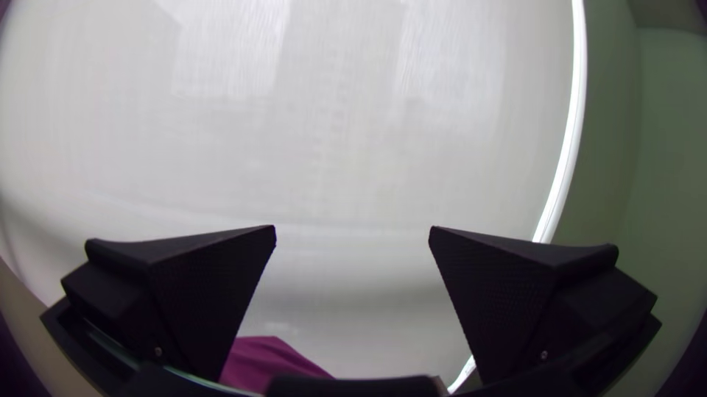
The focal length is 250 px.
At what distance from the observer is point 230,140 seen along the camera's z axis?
22.8 centimetres

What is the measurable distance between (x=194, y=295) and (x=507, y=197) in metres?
0.411

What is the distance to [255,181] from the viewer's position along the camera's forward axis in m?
0.244

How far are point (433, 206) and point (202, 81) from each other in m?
0.302

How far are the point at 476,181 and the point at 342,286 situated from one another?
228 mm

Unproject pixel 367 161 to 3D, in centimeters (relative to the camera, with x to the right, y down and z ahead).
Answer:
(1.4, -0.8, 26.9)

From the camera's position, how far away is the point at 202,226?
0.238m

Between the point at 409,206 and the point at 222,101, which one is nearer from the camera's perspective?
the point at 222,101

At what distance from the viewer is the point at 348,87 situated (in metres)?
0.244

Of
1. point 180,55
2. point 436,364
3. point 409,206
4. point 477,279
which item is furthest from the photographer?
point 436,364

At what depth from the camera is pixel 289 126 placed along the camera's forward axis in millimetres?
240

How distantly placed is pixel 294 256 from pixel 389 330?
8.34 inches

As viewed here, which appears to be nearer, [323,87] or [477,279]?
[477,279]

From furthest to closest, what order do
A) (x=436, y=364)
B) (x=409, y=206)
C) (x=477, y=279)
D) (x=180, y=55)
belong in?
(x=436, y=364), (x=409, y=206), (x=180, y=55), (x=477, y=279)

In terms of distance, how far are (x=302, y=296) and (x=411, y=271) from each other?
15.0 cm

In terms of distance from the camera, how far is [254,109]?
0.746ft

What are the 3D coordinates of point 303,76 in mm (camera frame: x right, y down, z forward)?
(-49, -89, 231)

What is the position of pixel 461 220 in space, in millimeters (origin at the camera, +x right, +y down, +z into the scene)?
(150, 73, 328)

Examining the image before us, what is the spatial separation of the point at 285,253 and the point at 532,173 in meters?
0.401

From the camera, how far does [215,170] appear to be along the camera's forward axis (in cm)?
23.0

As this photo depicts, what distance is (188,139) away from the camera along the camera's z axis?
215mm

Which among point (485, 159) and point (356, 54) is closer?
point (356, 54)

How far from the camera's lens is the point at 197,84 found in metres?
0.205
